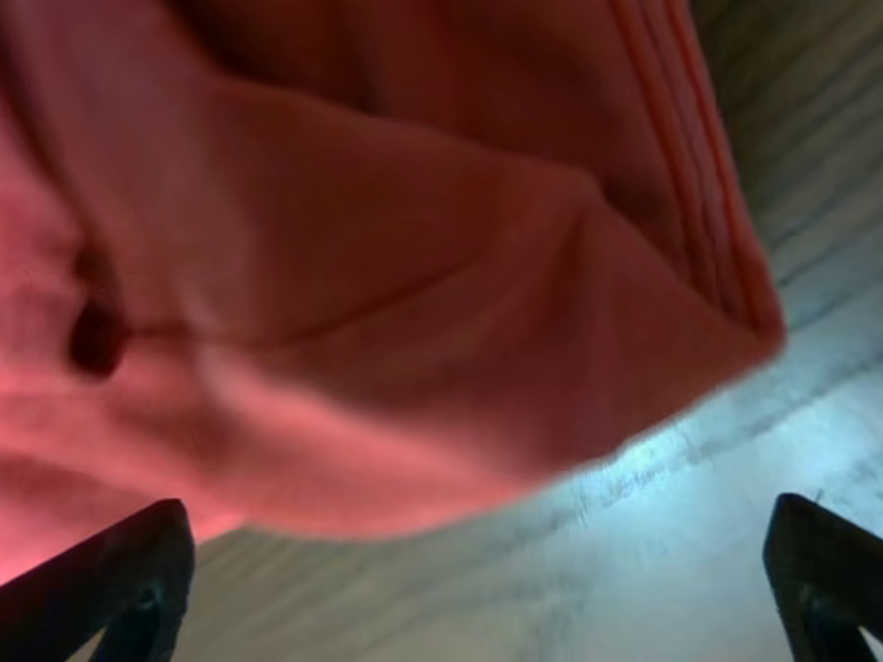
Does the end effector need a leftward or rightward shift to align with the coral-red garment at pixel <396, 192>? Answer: Left.
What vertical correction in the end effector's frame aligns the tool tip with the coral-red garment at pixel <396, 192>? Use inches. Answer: Up 2.0 in.
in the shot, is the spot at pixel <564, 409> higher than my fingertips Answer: Yes.
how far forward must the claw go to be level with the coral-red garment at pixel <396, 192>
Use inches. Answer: 0.9 in.
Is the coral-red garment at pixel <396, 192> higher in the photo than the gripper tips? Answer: Yes.
